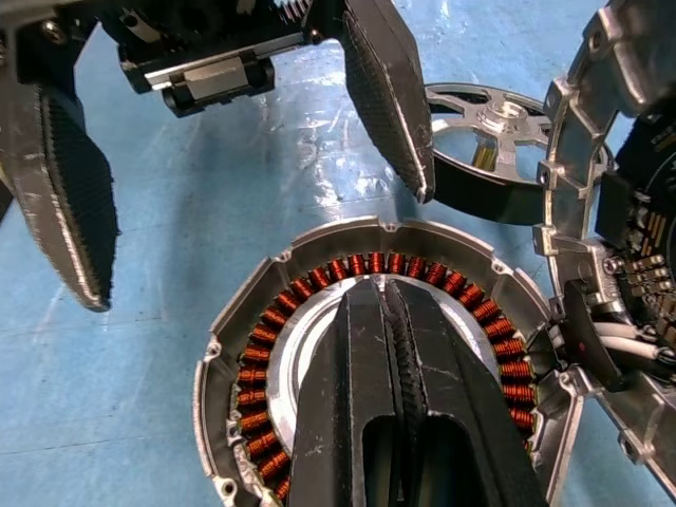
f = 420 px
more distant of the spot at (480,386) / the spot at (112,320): the spot at (112,320)
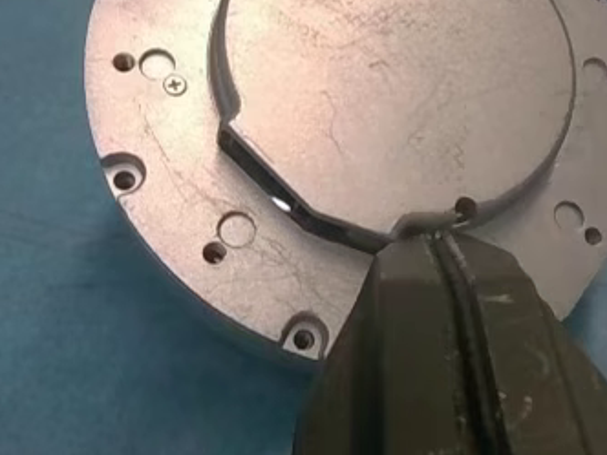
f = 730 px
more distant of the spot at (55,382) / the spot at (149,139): the spot at (55,382)
